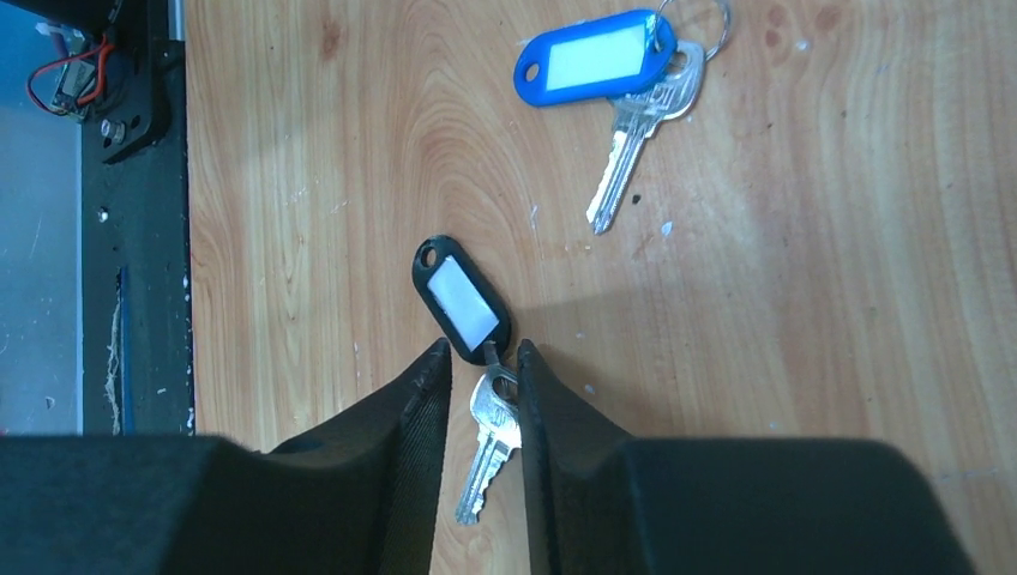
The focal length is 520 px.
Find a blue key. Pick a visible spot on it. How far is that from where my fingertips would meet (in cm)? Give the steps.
Where the fingertips would meet: at (483, 352), depth ~ 14.9 cm
Blue key: at (599, 59), depth ~ 14.1 cm
Ahead = object depth - fingertip depth = 14.1 - 14.9 = -0.8 cm
Right of the fingertips ~ 3.2 cm
Down from the fingertips ~ -8.1 cm
Straight-line distance = sqrt(ahead**2 + right**2 + down**2) = sqrt((-0.8)**2 + 3.2**2 + (-8.1)**2) = 8.7 cm
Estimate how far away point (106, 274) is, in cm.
30.5
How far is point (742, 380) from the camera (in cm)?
12.1
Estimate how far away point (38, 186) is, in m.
0.377
